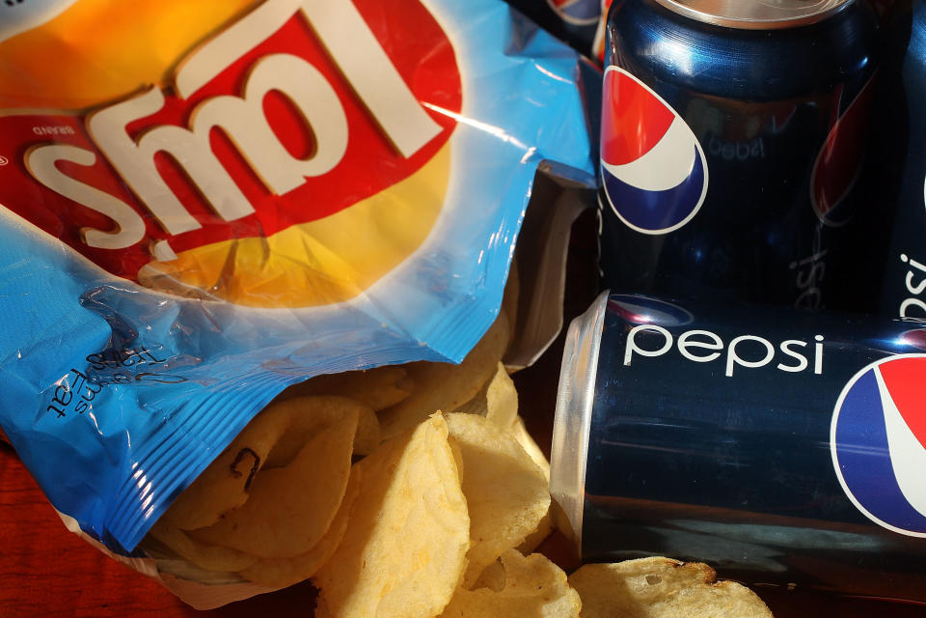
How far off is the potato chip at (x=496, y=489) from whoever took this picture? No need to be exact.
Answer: approximately 34 cm
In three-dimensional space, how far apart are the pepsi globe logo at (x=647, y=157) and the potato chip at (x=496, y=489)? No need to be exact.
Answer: approximately 9 cm
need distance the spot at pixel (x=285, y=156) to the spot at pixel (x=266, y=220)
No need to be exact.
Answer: approximately 2 cm
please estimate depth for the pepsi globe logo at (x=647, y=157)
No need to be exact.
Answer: approximately 35 cm
